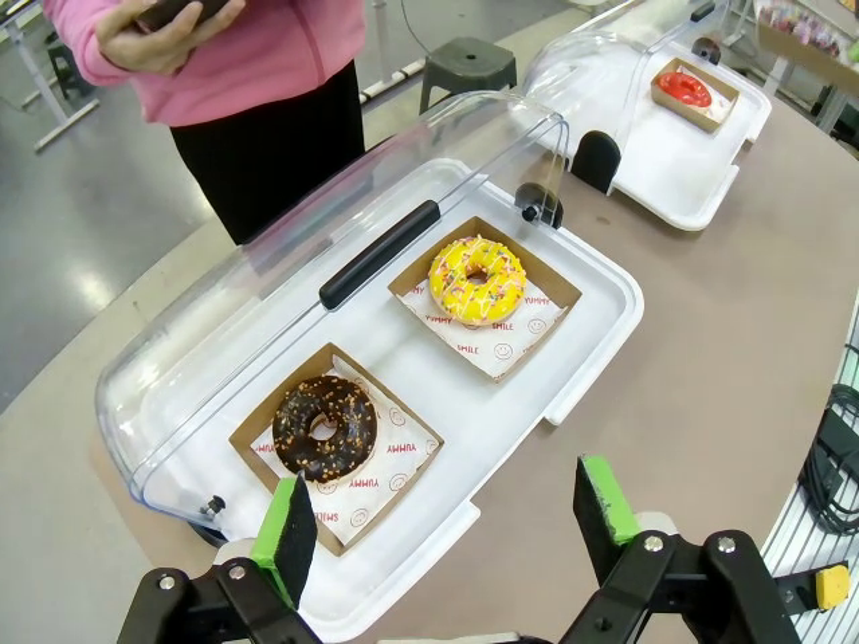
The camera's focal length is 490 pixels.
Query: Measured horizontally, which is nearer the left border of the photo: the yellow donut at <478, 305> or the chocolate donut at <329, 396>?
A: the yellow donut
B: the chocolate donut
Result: B: the chocolate donut
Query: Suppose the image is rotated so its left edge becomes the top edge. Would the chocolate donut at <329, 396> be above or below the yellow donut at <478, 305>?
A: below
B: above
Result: B: above
